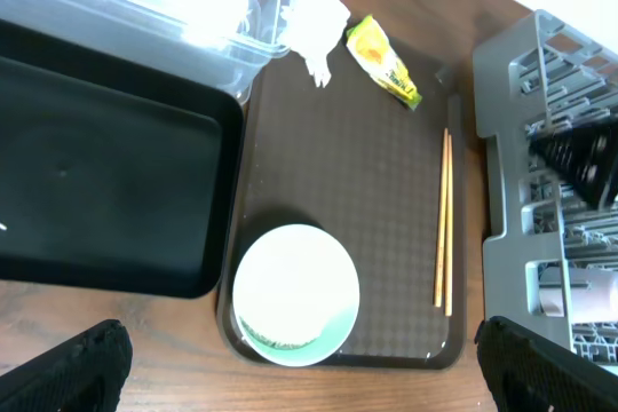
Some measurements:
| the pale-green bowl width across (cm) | 11.5 |
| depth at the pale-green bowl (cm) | 35.5 |
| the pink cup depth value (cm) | 43.9 |
